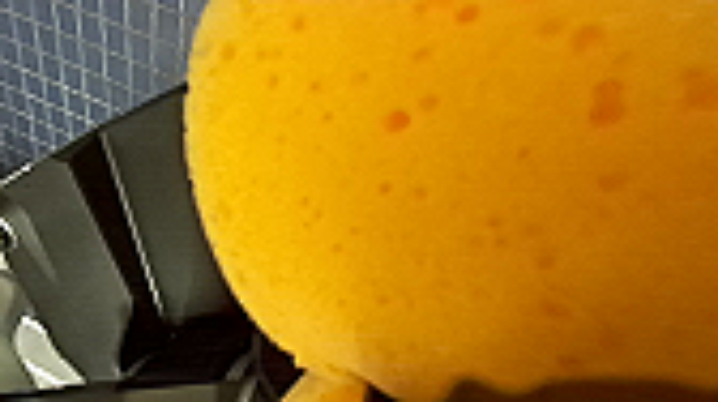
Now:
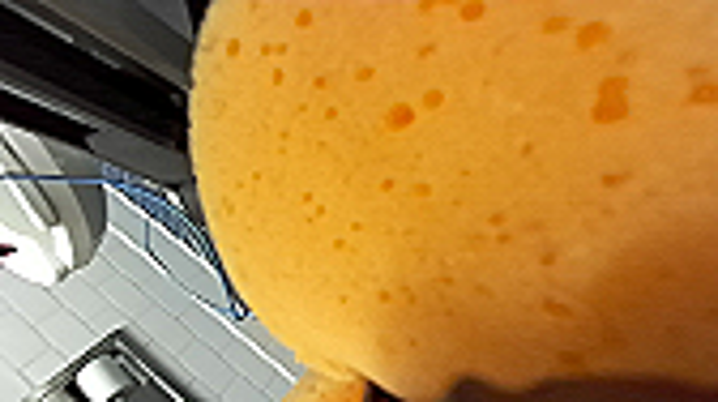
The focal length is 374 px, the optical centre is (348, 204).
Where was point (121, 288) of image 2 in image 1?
out of view
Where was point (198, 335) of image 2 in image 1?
out of view
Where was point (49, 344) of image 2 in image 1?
out of view
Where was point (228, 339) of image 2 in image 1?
out of view
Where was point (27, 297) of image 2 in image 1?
out of view
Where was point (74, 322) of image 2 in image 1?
out of view
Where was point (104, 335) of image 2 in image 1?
out of view
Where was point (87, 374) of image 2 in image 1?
out of view
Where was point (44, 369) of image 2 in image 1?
out of view
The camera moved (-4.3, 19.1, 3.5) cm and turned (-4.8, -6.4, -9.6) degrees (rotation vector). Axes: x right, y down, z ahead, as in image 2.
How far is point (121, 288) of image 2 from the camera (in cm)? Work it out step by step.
Match in image 1: out of view, so can't triangulate
Depth ≈ 115.6 cm
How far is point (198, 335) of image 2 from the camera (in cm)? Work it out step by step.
Match in image 1: out of view, so can't triangulate
Depth ≈ 113.8 cm
